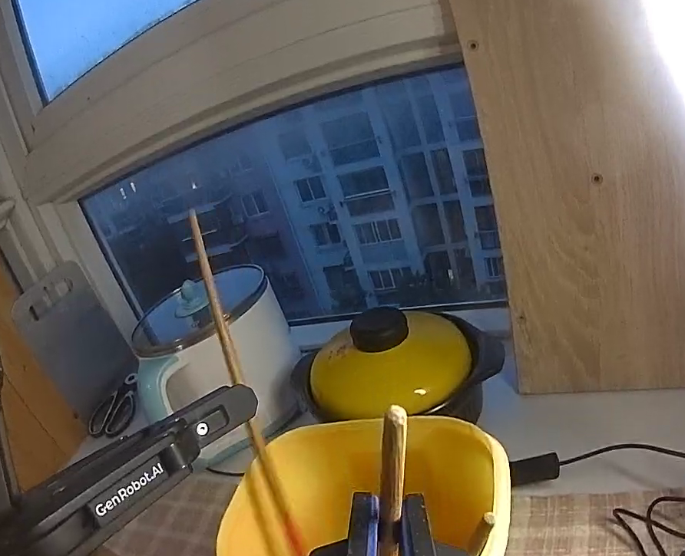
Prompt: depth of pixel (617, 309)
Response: ~37.1 centimeters.

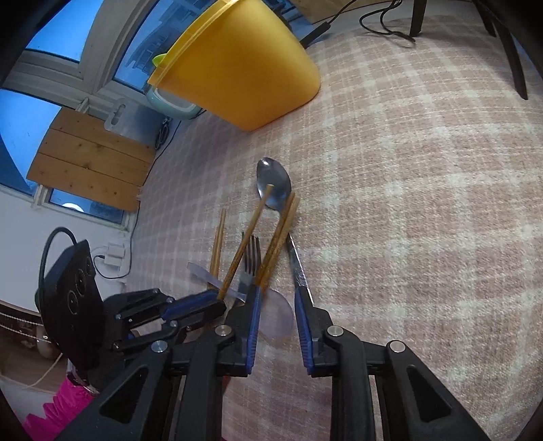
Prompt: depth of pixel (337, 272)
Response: ~13.7 centimeters.

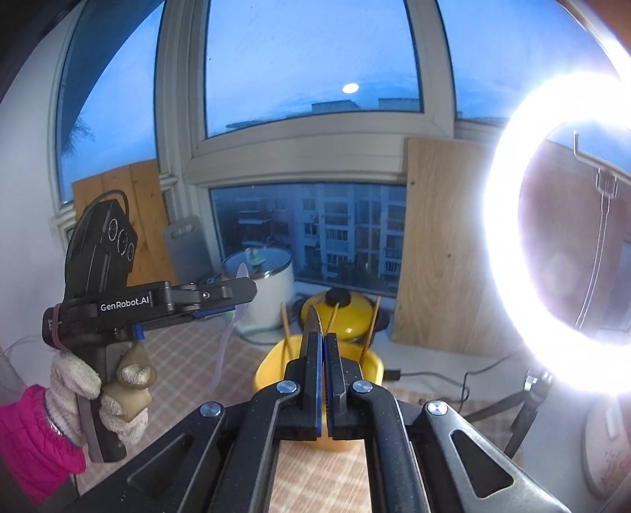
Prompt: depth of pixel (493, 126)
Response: ~32.7 centimeters.

